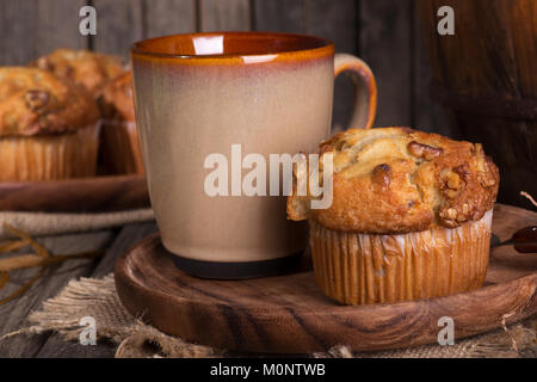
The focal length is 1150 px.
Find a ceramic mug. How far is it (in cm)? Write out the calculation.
Position in the image: (232, 128)
Opposite edges: (193, 273), (265, 32)
Size in the image = √((265 − 193)² + (273 − 32)²) = 252 px
Physical size ≈ 10.4 cm
Distance from the camera = focal length × physical size / size in the image = 1150 × 10.4 / 252 = 47.5 cm
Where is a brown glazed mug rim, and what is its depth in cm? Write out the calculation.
Position in the image: (240, 48)
Opposite edges: (130, 48), (333, 45)
Size in the image = √((333 − 130)² + (48 − 45)²) = 203 px
Physical size ≈ 8.9 cm
Distance from the camera = focal length × physical size / size in the image = 1150 × 8.9 / 203 = 50.4 cm
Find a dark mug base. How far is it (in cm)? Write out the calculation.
Position in the image: (238, 267)
Opposite edges: (178, 267), (300, 264)
Size in the image = √((300 − 178)² + (267 − 264)²) = 122 px
Physical size ≈ 5.1 cm
Distance from the camera = focal length × physical size / size in the image = 1150 × 5.1 / 122 = 48.1 cm
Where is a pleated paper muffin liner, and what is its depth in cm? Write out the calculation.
Position in the image: (400, 263)
Opposite edges: (314, 267), (488, 253)
Size in the image = √((488 − 314)² + (267 − 253)²) = 175 px
Physical size ≈ 6.8 cm
Distance from the camera = focal length × physical size / size in the image = 1150 × 6.8 / 175 = 44.7 cm
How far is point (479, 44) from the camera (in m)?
0.55
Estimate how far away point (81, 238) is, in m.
0.62
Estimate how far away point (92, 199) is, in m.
0.62
